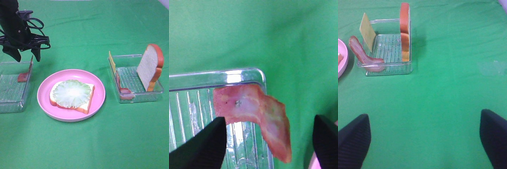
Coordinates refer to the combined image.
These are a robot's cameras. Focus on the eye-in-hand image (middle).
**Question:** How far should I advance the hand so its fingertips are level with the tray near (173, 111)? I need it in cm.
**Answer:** 7.5 centimeters.

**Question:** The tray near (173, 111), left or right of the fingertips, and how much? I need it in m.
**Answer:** Left by 0.102 meters.

